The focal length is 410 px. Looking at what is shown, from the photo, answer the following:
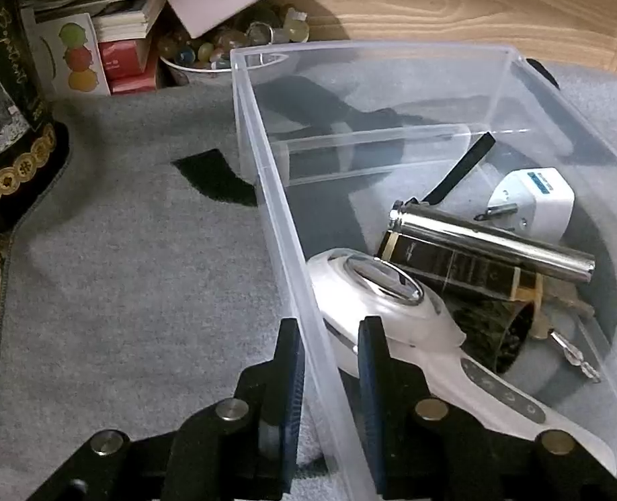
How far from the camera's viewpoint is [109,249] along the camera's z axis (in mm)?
192

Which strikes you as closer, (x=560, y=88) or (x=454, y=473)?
(x=454, y=473)

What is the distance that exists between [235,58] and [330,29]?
194mm

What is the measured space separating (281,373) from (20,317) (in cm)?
15.2

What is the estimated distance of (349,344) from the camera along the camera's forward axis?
0.451 feet

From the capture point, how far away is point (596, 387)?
0.153m

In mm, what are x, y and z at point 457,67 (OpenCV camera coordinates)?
(81, -100, 201)

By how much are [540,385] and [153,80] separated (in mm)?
266

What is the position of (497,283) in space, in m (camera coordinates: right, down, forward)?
(0.081, 0.015, 0.165)

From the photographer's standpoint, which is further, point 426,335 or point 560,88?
point 560,88

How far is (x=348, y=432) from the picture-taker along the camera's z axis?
81mm

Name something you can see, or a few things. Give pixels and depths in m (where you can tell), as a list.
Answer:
- black-and-gold tube (460, 263): 0.173 m
- black strap (462, 168): 0.223 m
- clear plastic bin (467, 58)
- white plug adapter (534, 203): 0.171 m

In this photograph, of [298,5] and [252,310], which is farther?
[298,5]

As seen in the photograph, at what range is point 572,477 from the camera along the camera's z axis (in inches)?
2.11

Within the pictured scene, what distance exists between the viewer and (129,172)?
0.722ft

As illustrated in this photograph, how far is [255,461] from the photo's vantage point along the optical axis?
0.233 ft

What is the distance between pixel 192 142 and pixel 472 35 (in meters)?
0.296

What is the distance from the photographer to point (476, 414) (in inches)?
4.87
